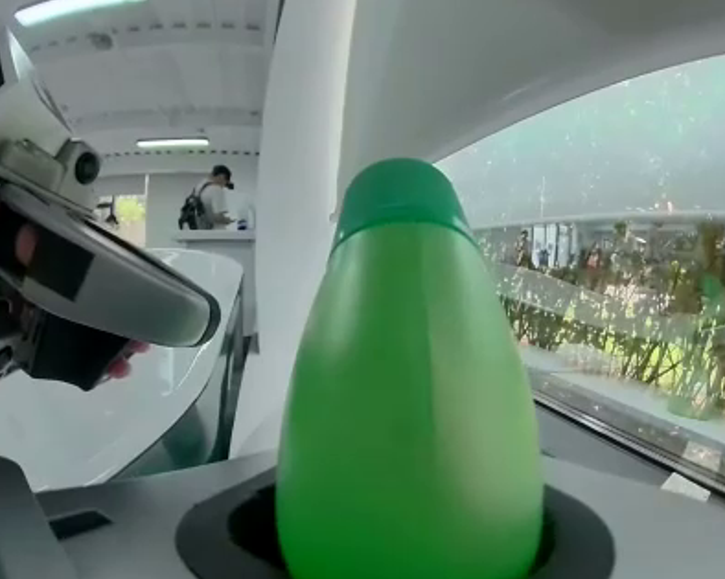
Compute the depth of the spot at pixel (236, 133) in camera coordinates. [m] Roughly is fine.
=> 3.51
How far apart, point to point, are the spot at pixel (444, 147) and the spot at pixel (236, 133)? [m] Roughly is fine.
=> 4.30
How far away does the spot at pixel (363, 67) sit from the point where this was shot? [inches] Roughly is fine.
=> 17
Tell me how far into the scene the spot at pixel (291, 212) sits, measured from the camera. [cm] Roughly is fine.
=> 66
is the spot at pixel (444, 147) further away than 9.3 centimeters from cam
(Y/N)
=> Y
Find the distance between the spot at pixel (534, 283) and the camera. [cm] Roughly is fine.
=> 47
